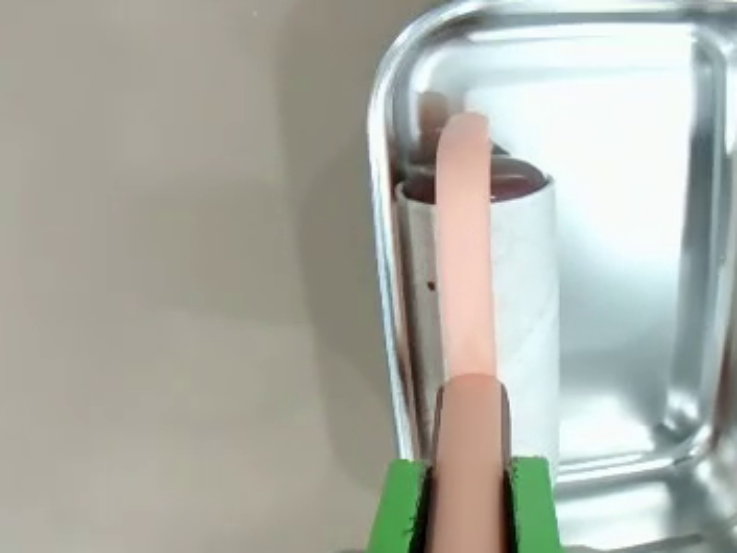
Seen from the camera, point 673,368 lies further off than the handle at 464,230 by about 0.091 meters.
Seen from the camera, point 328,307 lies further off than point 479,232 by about 0.082 meters.
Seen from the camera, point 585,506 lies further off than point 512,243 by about 0.074 meters.
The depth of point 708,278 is 0.243 meters.
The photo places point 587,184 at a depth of 0.233 meters.
